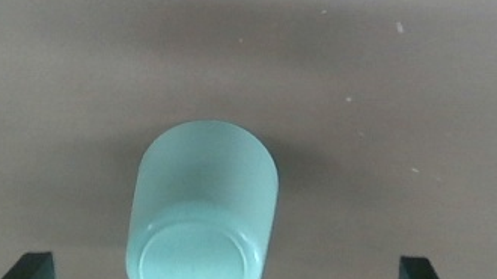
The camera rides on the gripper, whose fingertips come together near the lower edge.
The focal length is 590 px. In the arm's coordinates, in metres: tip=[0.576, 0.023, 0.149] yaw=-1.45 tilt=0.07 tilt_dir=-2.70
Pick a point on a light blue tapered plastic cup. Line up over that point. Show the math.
Light blue tapered plastic cup: at (205, 192)
Going straight down, the gripper lands at: (242, 119)
Offset right in the image ~ -0.015 m
Offset up in the image ~ -0.012 m
Image right, in the arm's axes = (cos(yaw), sin(yaw)) = (cos(-1.45), sin(-1.45)) = (0.121, -0.993)
Image up, in the arm's axes = (-sin(yaw), cos(yaw)) = (0.993, 0.121)
Move = offset right * image right + offset up * image up = -0.015 * (0.121, -0.993) + (-0.012) * (0.993, 0.121) = (-0.014, 0.013) m
Goal = tip + move = (0.576, 0.023) + (-0.014, 0.013) = (0.562, 0.036) m
Distance to move = sqrt((-0.014)**2 + 0.013**2) = 0.019 m
Lined up to begin with (within 0.02 m)? 0.019 < 0.02, so yes
